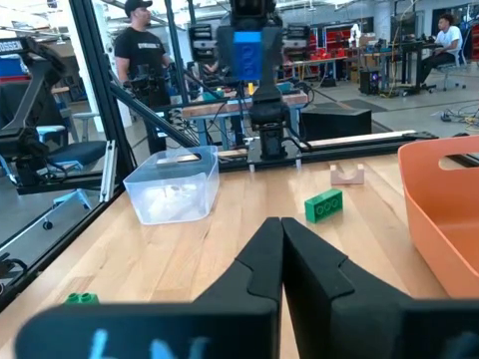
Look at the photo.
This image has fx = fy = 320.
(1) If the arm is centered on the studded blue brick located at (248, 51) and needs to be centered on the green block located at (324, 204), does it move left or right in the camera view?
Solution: Right.
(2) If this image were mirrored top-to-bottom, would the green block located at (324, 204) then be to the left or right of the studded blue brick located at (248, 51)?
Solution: Right.
